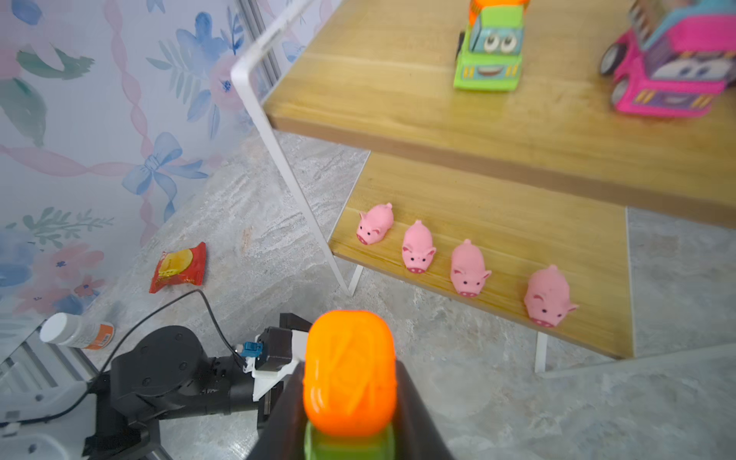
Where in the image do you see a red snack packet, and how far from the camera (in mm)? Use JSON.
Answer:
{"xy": [179, 267], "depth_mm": 478}

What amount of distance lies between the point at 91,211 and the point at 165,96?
261mm

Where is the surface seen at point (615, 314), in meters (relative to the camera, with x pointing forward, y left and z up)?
(0.230, -0.238, -0.071)

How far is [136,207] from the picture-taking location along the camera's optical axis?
0.568 meters

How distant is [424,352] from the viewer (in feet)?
1.257

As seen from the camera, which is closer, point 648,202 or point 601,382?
point 648,202

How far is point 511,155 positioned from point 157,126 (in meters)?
0.666

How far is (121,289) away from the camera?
0.506m

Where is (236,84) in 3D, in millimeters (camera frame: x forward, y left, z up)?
(136, 59, 71)

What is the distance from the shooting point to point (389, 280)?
0.443 meters

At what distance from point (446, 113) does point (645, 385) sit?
1.499 feet

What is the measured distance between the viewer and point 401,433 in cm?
6.7

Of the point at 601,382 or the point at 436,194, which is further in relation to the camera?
the point at 601,382

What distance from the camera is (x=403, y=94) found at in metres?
0.144

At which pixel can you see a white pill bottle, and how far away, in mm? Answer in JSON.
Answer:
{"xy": [75, 331], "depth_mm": 406}

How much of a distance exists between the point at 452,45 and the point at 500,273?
20.0 centimetres

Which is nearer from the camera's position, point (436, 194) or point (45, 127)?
point (436, 194)

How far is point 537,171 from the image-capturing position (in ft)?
0.367

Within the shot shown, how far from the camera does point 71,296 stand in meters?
0.522
